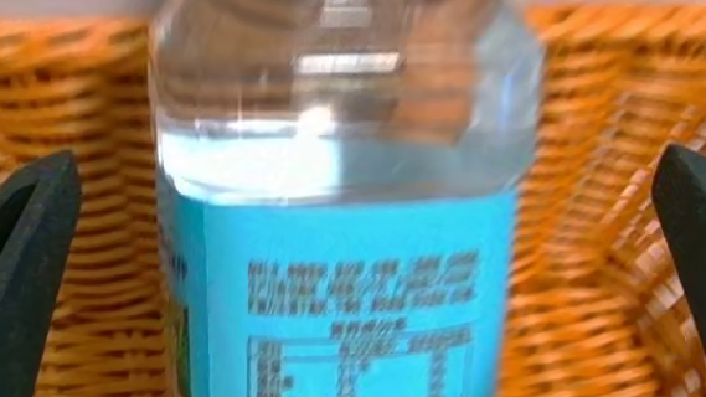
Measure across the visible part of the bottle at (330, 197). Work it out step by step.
True span ≈ 5.5 cm
Edges: (158, 197), (515, 197)
Span in the image = 515 − 158 = 357 px
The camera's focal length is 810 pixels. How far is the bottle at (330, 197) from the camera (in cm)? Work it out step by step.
Depth = focal length × true span ÷ span in the image = 810 × 5.5 ÷ 357 = 12.5 cm
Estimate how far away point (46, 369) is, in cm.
21.3
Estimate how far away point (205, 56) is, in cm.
12.0
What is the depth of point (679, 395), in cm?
22.0
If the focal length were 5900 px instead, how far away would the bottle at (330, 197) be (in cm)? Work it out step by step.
Depth = focal length × true span ÷ span in the image = 5900 × 5.5 ÷ 357 = 90.9 cm
